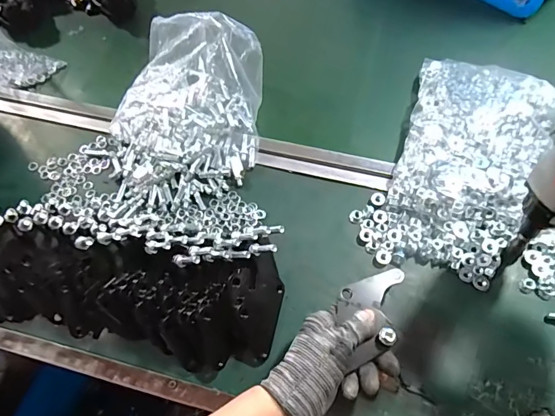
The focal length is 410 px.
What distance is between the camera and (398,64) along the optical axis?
58.7 cm

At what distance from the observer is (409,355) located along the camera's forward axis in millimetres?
428

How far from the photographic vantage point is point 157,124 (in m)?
0.548

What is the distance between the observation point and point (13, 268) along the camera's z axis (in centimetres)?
46.1

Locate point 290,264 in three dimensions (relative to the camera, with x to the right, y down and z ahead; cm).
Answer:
(1.5, 6.6, 48.2)

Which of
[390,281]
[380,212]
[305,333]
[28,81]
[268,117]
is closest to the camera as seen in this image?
[305,333]

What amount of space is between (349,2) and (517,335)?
54.1cm

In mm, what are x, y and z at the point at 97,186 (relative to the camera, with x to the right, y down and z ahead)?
(-230, -27, 541)

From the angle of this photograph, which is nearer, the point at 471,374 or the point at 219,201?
the point at 471,374

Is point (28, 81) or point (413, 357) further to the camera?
point (28, 81)

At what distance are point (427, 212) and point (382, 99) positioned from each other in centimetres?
19.0

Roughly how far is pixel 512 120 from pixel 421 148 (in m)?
0.122

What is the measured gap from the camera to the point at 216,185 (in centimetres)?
52.3

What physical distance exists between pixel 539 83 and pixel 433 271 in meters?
0.288

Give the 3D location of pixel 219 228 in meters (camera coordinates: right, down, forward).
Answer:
(-0.069, 0.024, 0.501)

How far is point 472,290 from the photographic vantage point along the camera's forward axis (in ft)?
1.460

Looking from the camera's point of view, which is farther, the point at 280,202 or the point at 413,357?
the point at 280,202

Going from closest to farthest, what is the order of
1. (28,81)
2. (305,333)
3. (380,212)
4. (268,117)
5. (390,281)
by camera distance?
1. (305,333)
2. (390,281)
3. (380,212)
4. (268,117)
5. (28,81)

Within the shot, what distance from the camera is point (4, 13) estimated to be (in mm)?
670

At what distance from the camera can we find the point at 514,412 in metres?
0.392

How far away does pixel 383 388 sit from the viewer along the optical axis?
1.362ft

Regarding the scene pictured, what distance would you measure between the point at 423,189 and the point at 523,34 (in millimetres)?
329

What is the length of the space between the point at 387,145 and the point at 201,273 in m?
0.299
